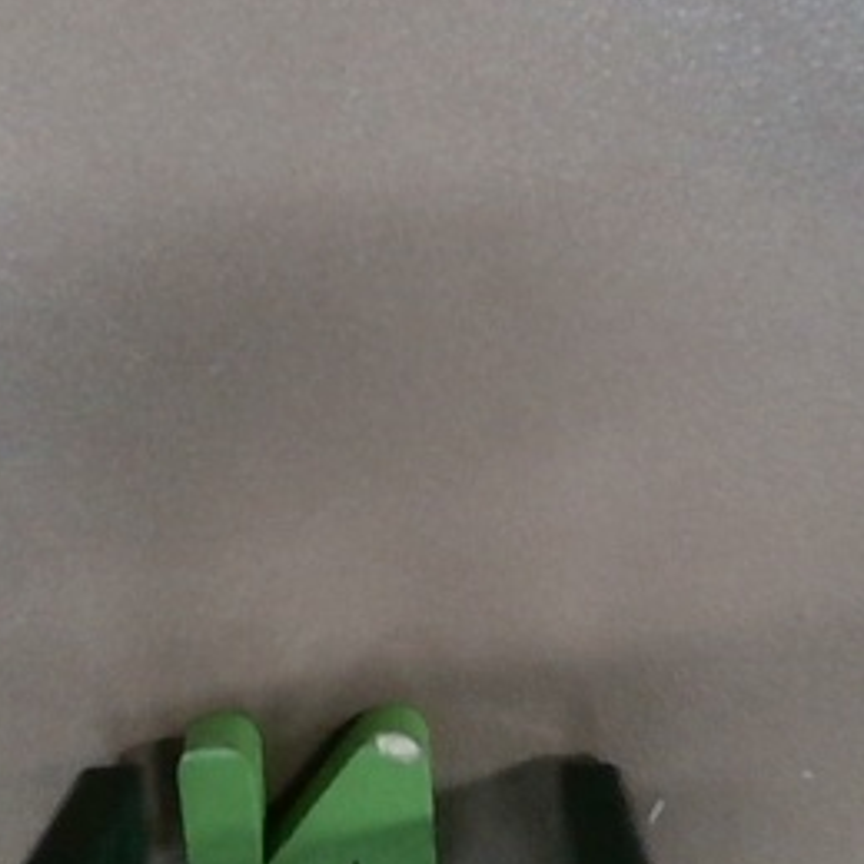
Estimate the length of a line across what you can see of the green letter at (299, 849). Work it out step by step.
Actual span: about 2.9 cm
Edge pixels: (186, 854), (432, 844)
Apparent span = sqrt((432 - 186)^2 + (854 - 844)^2) = 246 px
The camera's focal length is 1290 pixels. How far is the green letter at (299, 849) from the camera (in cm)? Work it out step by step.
Distance from the camera = focal length * actual span / apparent span = 1290 * 2.9 / 246 = 15.2 cm
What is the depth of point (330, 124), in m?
0.143
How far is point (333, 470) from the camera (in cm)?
15.0
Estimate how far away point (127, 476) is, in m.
0.150
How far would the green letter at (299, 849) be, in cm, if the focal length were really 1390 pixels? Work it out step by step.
Distance from the camera = focal length * actual span / apparent span = 1390 * 2.9 / 246 = 16.4 cm
